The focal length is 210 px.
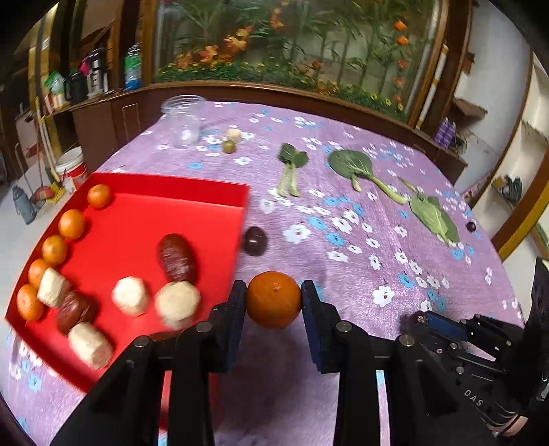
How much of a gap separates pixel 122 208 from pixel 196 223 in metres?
0.108

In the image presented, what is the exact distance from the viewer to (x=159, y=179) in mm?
221

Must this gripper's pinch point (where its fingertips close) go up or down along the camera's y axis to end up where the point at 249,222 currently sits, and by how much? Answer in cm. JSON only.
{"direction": "up", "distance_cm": 4.5}

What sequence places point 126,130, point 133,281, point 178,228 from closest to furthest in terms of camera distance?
1. point 133,281
2. point 178,228
3. point 126,130

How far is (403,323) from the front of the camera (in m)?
0.174

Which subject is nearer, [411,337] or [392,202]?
[411,337]

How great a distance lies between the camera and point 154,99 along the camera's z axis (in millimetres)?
990

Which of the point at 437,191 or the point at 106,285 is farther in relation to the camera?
the point at 437,191

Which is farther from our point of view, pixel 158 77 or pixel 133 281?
pixel 158 77

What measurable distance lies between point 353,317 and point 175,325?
5.99 inches

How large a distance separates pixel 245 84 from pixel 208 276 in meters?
1.196

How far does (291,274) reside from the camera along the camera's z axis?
196mm

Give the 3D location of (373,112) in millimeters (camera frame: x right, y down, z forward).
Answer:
(636, -758, 1087)

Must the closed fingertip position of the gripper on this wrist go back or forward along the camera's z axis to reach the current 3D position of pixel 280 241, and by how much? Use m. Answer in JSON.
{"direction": "forward", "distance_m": 0.093}

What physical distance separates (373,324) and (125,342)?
0.726 feet

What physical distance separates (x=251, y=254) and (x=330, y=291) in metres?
0.083

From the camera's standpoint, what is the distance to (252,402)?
0.375 feet

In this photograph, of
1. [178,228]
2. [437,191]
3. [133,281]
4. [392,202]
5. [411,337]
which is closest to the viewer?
[411,337]

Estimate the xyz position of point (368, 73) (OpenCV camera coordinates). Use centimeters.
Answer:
(61.4, -101.7, 97.8)

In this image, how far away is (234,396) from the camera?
11.6 centimetres

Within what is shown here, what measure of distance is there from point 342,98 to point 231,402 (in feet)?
4.706

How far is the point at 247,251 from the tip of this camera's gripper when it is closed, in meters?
0.076

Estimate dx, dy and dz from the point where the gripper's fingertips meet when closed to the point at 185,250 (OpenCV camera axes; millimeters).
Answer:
(-75, -18, 37)

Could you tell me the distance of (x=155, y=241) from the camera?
7.62 inches

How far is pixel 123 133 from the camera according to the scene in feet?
3.361

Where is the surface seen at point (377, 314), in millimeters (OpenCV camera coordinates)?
(104, 83, 180)

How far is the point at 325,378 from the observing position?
13.4cm
